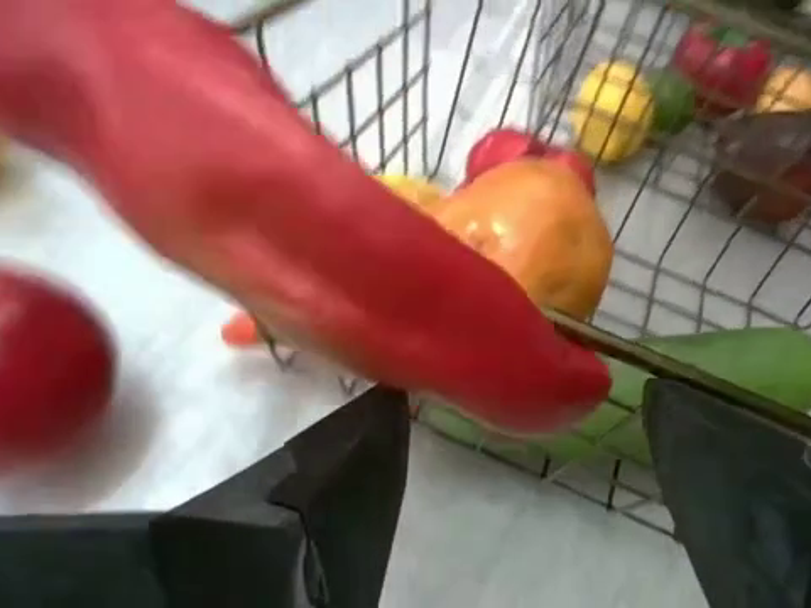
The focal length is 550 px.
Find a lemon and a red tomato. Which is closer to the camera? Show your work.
Lemon: at (605, 137), depth ≈ 32.9 cm
Red tomato: at (24, 357), depth ≈ 15.6 cm
Depths: 15.6 < 32.9
Answer: red tomato
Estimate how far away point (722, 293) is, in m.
0.318
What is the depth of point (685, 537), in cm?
9.0
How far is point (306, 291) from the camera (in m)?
0.084
